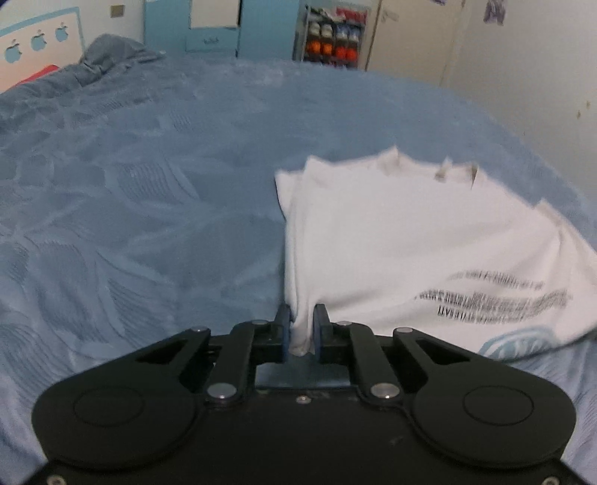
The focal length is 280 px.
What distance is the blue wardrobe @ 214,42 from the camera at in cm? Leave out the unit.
142.4
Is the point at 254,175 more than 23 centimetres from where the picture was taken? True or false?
True
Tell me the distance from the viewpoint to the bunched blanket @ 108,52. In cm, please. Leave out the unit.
63.2
